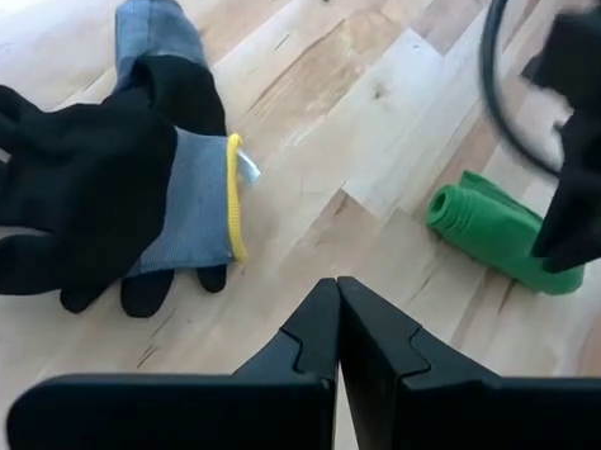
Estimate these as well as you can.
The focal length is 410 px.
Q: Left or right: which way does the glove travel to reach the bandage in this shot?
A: right
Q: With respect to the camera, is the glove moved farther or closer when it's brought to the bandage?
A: farther
